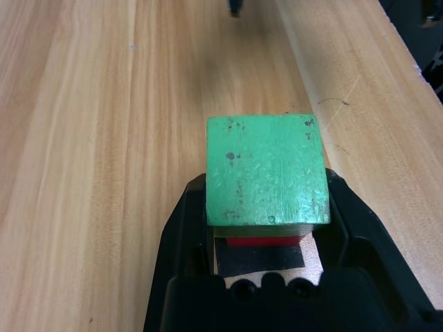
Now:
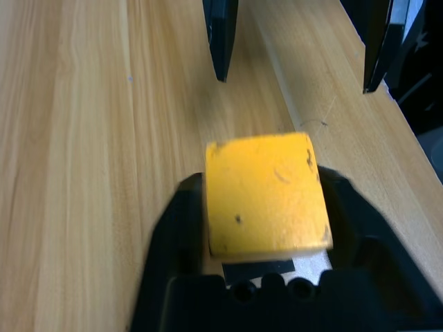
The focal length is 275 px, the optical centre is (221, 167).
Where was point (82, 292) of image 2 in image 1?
[44, 273]
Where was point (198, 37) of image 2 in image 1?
[210, 9]
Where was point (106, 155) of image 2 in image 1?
[96, 122]
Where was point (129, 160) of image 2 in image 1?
[120, 129]
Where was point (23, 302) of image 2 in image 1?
out of view
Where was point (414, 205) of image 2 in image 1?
out of view
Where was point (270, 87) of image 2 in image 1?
[285, 62]
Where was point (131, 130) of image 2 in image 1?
[126, 98]
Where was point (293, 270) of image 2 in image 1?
[303, 265]
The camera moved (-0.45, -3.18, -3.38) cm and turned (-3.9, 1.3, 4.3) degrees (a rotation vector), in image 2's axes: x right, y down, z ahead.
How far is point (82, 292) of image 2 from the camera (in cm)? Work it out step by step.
In image 1: (44, 273)
Lens distortion: small
With the camera's turn undone = (44, 273) rotated by (3.9, -1.3, -4.3) degrees = (47, 266)
Parallax in x = 47 - 82 = -35 px
Pixels from centre = 47 - 221 = -174 px
Depth = (focal length * move right - pixels from centre * move ahead) / parallax = (275 * (-0.45) - (-174) * (-3.38)) / (-35) = (-123.75 - 588.12) / (-35) = -711.87 / (-35) = 20.3 cm
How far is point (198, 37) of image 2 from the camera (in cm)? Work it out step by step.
In image 1: (210, 9)
Lens distortion: small
With the camera's turn undone = (210, 9) rotated by (3.9, -1.3, -4.3) degrees = (190, -16)
Parallax in y = -16 - 37 = -53 px
Pixels from centre = -16 - 167 = -183 px
Depth = (focal length * move down - pixels from centre * move ahead) / parallax = (275 * (-3.18) - (-183) * (-3.38)) / (-53) = (-874.5 - 618.54) / (-53) = -1493.04 / (-53) = 28.2 cm
